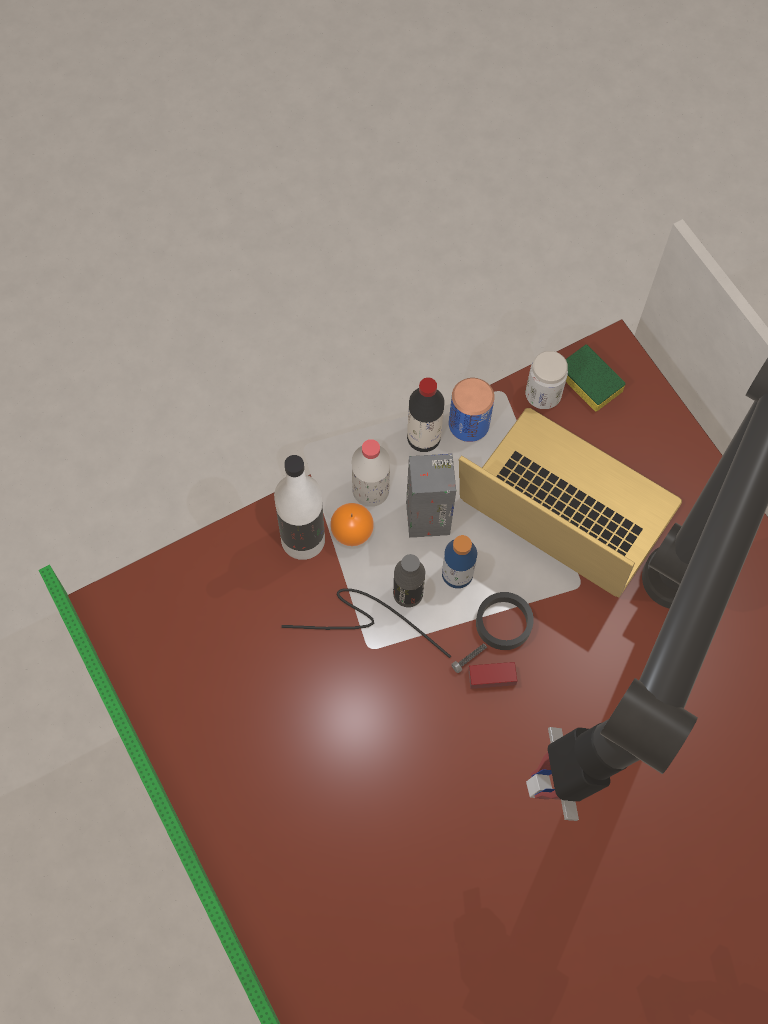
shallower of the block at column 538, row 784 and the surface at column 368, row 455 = The block at column 538, row 784.
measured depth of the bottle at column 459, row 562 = 2.17 metres.
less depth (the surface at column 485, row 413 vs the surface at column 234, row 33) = The surface at column 485, row 413.
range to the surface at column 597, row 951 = 2.03 metres.
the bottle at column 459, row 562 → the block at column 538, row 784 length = 0.46 metres.
